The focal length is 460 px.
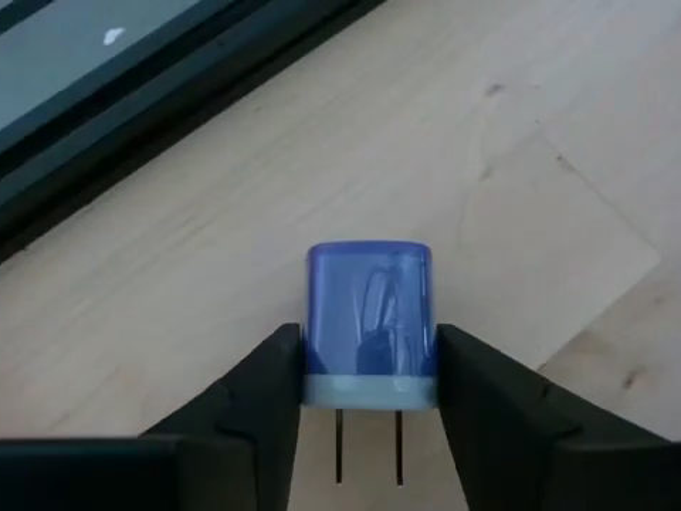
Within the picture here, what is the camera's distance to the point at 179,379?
0.379 ft

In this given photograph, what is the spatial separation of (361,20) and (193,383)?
11.7 centimetres

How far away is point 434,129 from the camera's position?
0.13 metres

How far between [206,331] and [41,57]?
10.2 centimetres

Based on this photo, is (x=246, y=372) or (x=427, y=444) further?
(x=427, y=444)

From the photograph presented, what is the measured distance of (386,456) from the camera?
11.1cm

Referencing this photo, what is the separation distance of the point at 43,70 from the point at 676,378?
7.73 inches

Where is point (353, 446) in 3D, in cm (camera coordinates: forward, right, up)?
(11.2, 0.3, -4.7)

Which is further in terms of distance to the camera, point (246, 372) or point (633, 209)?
point (633, 209)

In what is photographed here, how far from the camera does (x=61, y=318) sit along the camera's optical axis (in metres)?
0.12

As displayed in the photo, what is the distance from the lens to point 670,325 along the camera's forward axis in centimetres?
11.9

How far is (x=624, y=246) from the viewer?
0.12 meters

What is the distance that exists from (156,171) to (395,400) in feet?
0.30

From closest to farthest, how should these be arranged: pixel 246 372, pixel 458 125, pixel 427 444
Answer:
pixel 246 372 < pixel 427 444 < pixel 458 125

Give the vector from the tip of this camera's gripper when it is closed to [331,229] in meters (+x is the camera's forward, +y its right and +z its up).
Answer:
(0.016, -0.008, 0.028)

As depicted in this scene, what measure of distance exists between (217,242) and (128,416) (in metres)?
0.05

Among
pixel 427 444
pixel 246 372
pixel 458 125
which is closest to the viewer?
pixel 246 372

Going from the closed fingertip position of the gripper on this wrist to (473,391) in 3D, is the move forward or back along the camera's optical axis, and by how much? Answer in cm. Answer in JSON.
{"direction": "back", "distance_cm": 2.8}

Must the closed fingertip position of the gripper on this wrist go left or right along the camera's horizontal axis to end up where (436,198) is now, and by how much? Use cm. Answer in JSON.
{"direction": "right", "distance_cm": 2.0}

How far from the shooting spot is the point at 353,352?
0.09 metres

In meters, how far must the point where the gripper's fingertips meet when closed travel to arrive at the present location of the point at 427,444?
0.03

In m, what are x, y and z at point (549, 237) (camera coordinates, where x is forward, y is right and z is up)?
(0.125, 0.056, 0.005)

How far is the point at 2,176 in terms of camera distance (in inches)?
4.35

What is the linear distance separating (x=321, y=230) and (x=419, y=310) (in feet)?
0.14

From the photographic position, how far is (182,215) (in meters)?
0.13

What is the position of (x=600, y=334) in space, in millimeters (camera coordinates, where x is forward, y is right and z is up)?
(118, 66, -20)
